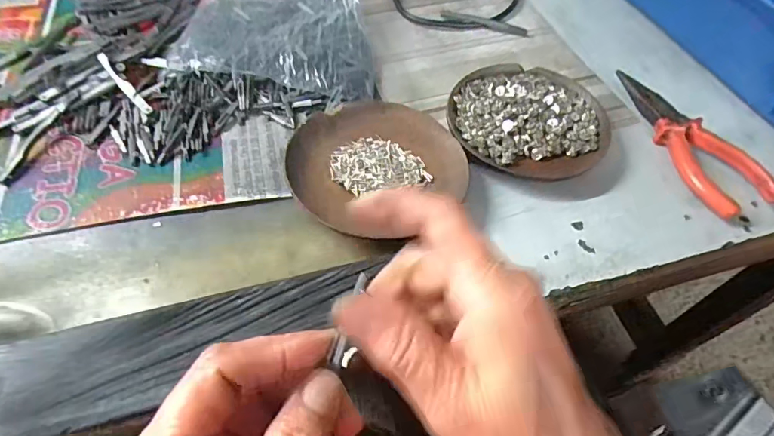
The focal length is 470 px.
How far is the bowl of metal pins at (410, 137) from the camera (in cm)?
30.8
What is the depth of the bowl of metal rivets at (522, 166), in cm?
34.3
